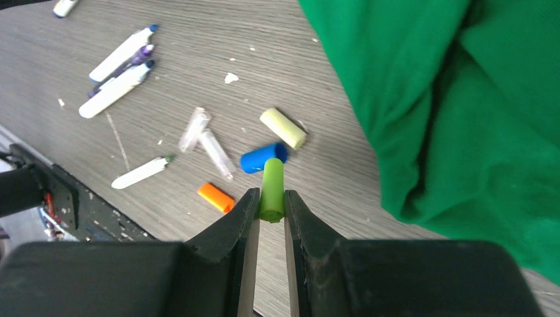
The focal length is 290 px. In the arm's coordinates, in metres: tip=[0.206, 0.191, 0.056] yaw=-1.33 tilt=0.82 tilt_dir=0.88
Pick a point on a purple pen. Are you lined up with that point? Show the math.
Purple pen: pixel (142, 54)
Where the gripper would land if it went straight down: (310, 175)
Gap right in the picture: about -0.149 m
Gap up in the picture: about 0.084 m
Picture right, in the arm's axes = (cos(yaw), sin(yaw)) = (cos(-1.33), sin(-1.33)) = (0.238, -0.971)
Picture up, in the arm's axes = (-sin(yaw), cos(yaw)) = (0.971, 0.238)
Move = gap right * picture right + gap up * picture up = -0.149 * (0.238, -0.971) + 0.084 * (0.971, 0.238) = (0.046, 0.165) m
Goal = tip + move = (0.206, 0.191) + (0.046, 0.165) = (0.252, 0.356) m
Length of the move = sqrt(0.046^2 + 0.165^2) = 0.171 m
Lined up (within 0.02 m)? 0.171 >= 0.02, so no
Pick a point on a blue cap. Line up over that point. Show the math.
Blue cap: pixel (253, 160)
Where the gripper would land if it went straight down: (310, 175)
Gap right in the picture: about -0.035 m
Gap up in the picture: about 0.009 m
Picture right, in the arm's axes = (cos(yaw), sin(yaw)) = (cos(-1.33), sin(-1.33)) = (0.238, -0.971)
Picture up, in the arm's axes = (-sin(yaw), cos(yaw)) = (0.971, 0.238)
Move = gap right * picture right + gap up * picture up = -0.035 * (0.238, -0.971) + 0.009 * (0.971, 0.238) = (0.000, 0.036) m
Goal = tip + move = (0.206, 0.191) + (0.000, 0.036) = (0.206, 0.227) m
Length of the move = sqrt(0.000^2 + 0.036^2) = 0.036 m
Lined up to begin with (within 0.02 m)? 0.036 >= 0.02, so no
